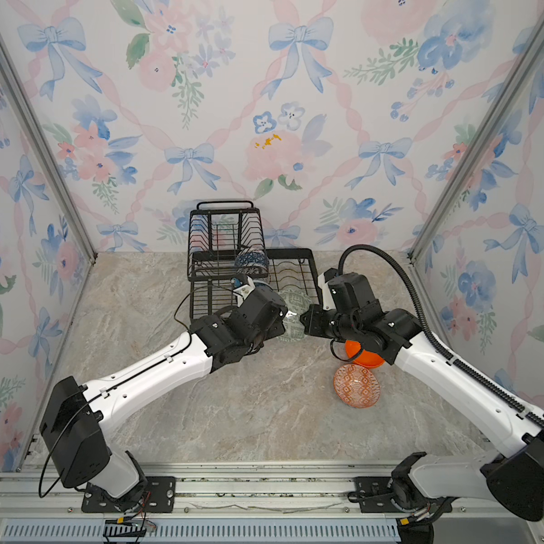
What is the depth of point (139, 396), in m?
0.45
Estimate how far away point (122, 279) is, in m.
1.16
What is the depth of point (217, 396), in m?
0.90
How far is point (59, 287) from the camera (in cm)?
105.9
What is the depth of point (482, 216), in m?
0.93
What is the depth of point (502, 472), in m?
0.43
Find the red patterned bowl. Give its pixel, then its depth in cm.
(356, 386), 90.4 cm
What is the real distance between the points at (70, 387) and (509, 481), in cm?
57.4
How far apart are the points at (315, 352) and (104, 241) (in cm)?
82.0
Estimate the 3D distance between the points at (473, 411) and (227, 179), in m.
0.84
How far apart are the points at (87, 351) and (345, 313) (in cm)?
74.3
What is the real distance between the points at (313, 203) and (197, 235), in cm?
41.3
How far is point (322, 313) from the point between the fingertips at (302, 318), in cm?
10.3
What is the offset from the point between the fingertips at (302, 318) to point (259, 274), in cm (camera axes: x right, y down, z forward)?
-9.9, -10.7, 4.7
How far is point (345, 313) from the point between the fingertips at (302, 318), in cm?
19.5
